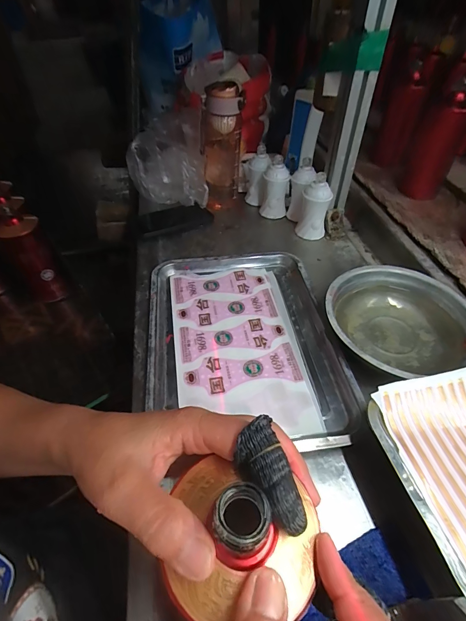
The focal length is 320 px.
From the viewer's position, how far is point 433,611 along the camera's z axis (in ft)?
0.788

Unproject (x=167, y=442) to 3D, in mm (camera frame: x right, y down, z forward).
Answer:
(-37, 75, 183)

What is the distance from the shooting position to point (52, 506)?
34.7cm

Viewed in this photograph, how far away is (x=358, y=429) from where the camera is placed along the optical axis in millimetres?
353

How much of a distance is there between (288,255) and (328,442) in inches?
13.13

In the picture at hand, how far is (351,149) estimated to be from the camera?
1.878ft

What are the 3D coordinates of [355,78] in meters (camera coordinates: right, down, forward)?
(0.189, -0.357, 0.495)

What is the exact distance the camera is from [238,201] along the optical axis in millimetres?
718

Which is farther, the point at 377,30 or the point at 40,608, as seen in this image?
the point at 377,30

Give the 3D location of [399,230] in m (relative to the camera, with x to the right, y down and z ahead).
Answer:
(0.314, -0.151, 0.605)

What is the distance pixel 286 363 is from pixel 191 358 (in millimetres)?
129

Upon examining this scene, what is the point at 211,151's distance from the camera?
0.701 m

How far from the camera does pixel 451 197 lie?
2.230ft

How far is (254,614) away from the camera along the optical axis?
131mm

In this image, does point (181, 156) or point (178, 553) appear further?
point (181, 156)

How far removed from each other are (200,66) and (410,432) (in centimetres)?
101.9

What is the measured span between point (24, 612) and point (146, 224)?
2.260ft

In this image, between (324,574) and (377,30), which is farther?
(377,30)

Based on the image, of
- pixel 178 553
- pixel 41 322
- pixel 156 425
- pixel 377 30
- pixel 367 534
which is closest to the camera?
pixel 178 553

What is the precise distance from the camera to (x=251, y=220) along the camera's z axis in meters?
0.709

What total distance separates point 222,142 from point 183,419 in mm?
635

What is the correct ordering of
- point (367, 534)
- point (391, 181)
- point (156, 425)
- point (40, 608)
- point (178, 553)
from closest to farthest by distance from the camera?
point (178, 553) → point (156, 425) → point (40, 608) → point (367, 534) → point (391, 181)

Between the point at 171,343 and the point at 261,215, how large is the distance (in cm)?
39.9
